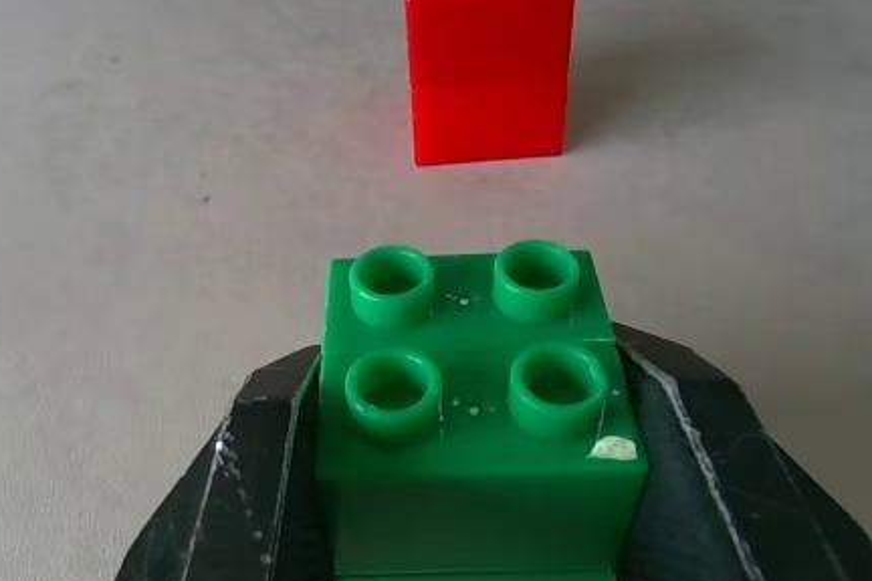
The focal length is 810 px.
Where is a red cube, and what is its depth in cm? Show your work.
Location: (487, 37)
Endpoints: (406, 39), (571, 28)
Size in the image = √((571 - 406)² + (39 - 28)²) = 165 px
Actual size ≈ 3.0 cm
Depth = focal length · actual size / size in the image = 810 · 3.0 / 165 = 14.7 cm
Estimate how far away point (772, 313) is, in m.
0.12
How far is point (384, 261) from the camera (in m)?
0.09
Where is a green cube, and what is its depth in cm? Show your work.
Location: (471, 440)
Endpoints: (319, 446), (640, 438)
Size in the image = √((640 - 319)² + (446 - 438)²) = 321 px
Actual size ≈ 3.0 cm
Depth = focal length · actual size / size in the image = 810 · 3.0 / 321 = 7.6 cm
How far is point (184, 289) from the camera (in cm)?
13.9
